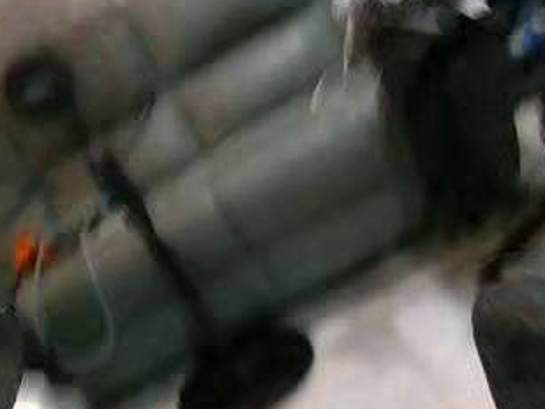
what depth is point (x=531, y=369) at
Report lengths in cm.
8.5
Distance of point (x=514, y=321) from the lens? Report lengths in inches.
3.5
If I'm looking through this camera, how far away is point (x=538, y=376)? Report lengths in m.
0.083
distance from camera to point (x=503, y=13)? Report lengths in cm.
113.5
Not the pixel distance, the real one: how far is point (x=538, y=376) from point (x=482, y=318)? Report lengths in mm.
19
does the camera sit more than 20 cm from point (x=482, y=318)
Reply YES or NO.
NO.
